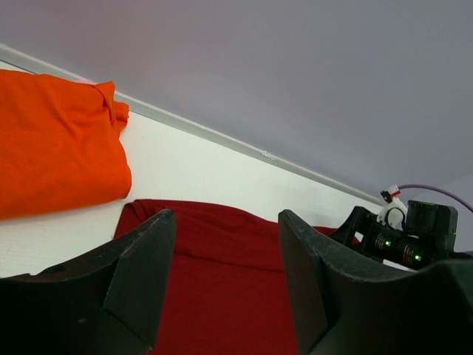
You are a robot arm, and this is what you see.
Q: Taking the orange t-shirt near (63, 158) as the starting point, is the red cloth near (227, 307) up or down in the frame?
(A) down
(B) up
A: (A) down
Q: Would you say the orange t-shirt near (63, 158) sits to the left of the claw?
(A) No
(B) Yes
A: (B) Yes
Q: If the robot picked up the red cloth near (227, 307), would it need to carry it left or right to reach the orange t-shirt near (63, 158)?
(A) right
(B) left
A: (B) left
